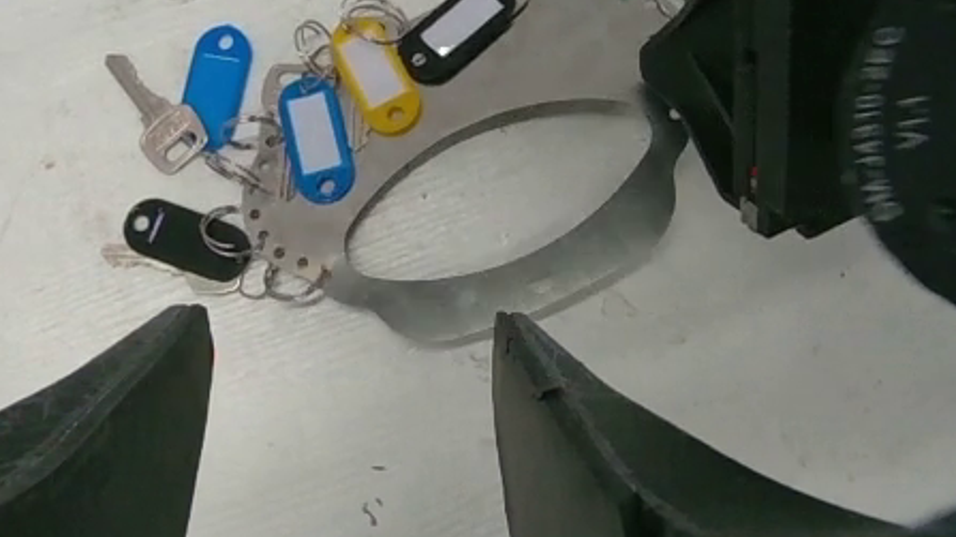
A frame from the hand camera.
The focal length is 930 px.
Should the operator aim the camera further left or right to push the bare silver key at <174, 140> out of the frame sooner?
Right.
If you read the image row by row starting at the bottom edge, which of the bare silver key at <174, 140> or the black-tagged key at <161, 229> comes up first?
The black-tagged key.
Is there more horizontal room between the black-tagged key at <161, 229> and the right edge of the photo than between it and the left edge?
Yes.
